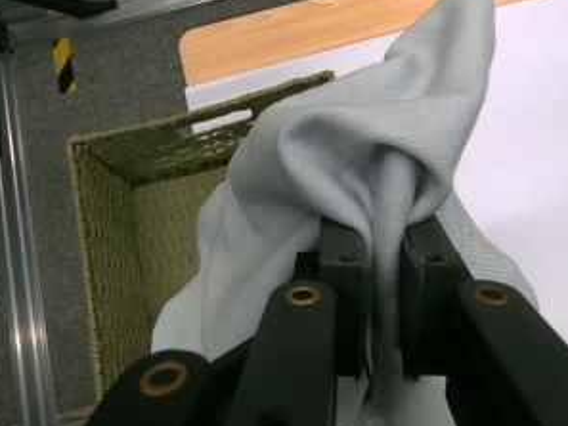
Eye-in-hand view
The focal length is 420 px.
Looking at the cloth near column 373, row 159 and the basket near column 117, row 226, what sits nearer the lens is the cloth.
